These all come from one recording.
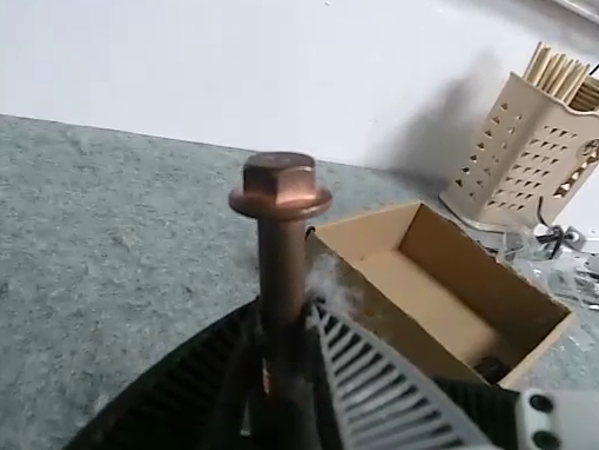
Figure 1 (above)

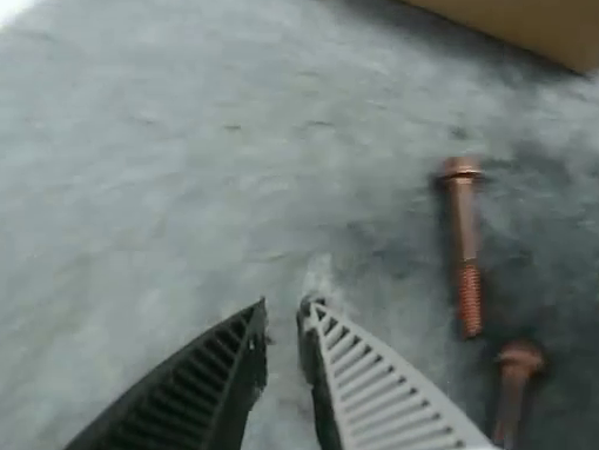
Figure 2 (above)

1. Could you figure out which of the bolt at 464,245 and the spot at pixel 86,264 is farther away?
the spot at pixel 86,264
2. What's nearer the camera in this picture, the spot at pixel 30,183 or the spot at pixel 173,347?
the spot at pixel 173,347
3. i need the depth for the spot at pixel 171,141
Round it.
about 29 centimeters
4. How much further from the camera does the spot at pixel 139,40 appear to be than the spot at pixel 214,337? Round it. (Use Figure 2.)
about 21 centimeters
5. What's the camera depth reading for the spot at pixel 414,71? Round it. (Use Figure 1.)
about 58 centimeters
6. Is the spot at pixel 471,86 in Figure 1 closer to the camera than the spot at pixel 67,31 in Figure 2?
no
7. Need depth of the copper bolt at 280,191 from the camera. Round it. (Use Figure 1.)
about 10 centimeters
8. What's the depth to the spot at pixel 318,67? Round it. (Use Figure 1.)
about 52 centimeters
